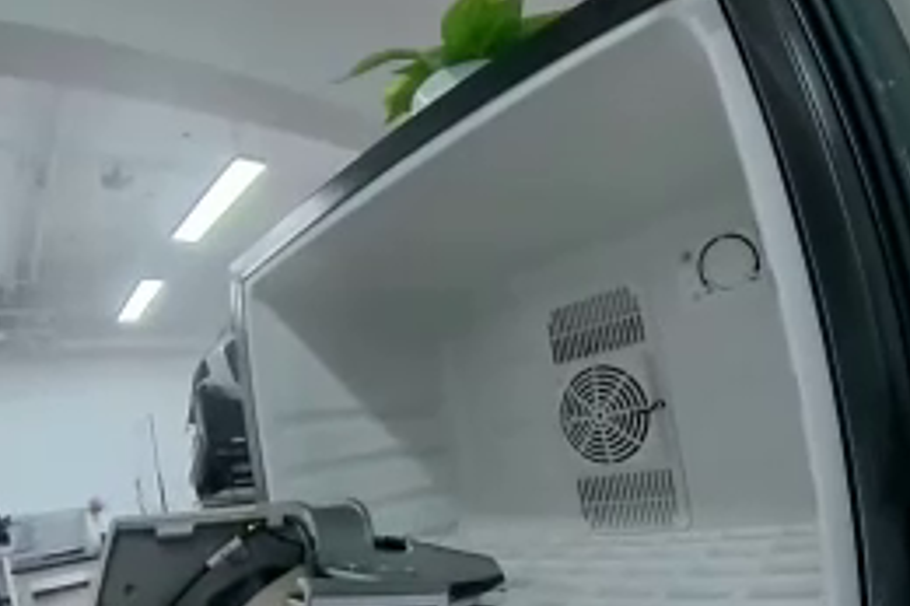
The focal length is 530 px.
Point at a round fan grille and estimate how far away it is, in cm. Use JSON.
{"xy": [603, 411], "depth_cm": 42.5}
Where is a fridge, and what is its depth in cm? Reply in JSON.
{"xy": [841, 327], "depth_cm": 12.4}
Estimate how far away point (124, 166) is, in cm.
298.5
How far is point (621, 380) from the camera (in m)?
0.415
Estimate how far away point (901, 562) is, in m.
0.111
